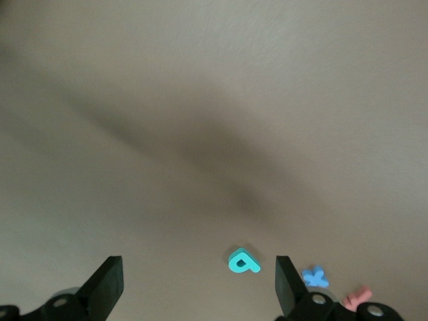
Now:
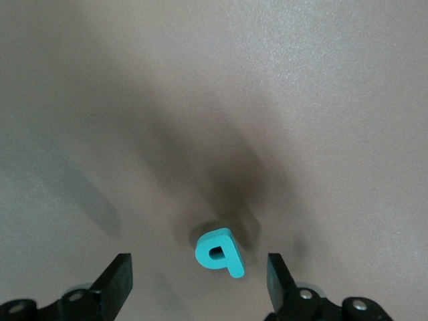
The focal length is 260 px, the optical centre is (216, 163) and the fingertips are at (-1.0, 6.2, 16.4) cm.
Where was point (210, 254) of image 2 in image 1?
[237, 265]
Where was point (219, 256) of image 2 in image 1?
[243, 264]
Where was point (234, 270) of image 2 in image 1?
[254, 268]
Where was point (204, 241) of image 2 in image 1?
[232, 258]
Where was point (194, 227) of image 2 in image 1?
[223, 252]
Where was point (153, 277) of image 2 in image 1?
[201, 283]
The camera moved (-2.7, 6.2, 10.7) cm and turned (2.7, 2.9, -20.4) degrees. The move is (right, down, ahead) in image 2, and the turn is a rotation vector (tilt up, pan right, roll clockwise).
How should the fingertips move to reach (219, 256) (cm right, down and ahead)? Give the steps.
Match in image 1: (243, 264)
Lens distortion: small
Corrected for the turn = (243, 264) rotated by (-2.7, -2.9, 20.4) degrees = (191, 279)
Parallax in x = 191 − 219 = -28 px
Pixels from centre = 191 − 216 = -25 px
Depth = (focal length × move right − pixels from centre × move ahead) / parallax = (260 × (-2.7) − (-25) × 10.7) / (-28) = (-702 − (-267.5)) / (-28) = -434.5 / (-28) = 15.5 cm
Right of the camera = (x − centre x) × depth / focal length = (219 − 216) × 15.5 / 260 = 0.2 cm
Down from the camera = (y − centre y) × depth / focal length = (256 − 163) × 15.5 / 260 = 5.5 cm
From the fingertips = (right, down, depth) − fingertips = (0.2, 5.5, 15.5) − (-1.0, 6.2, 16.4) = (1.2, -0.7, -0.9) cm
Between the fingers? yes
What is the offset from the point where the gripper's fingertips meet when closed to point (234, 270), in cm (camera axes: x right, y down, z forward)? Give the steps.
Match in image 1: (254, 268)
Lens distortion: small
Corrected for the turn = (254, 268) rotated by (-2.7, -2.9, 20.4) degrees = (200, 287)
Parallax in x = 200 − 234 = -34 px
Pixels from centre = 200 − 216 = -16 px
Depth = (focal length × move right − pixels from centre × move ahead) / parallax = (260 × (-2.7) − (-16) × 10.7) / (-34) = (-702 − (-171.2)) / (-34) = -530.8 / (-34) = 15.6 cm
Right of the camera = (x − centre x) × depth / focal length = (234 − 216) × 15.6 / 260 = 1.1 cm
Down from the camera = (y − centre y) × depth / focal length = (270 − 163) × 15.6 / 260 = 6.4 cm
From the fingertips = (right, down, depth) − fingertips = (1.1, 6.4, 15.6) − (-1.0, 6.2, 16.4) = (2.1, 0.2, -0.8) cm
Between the fingers? maybe
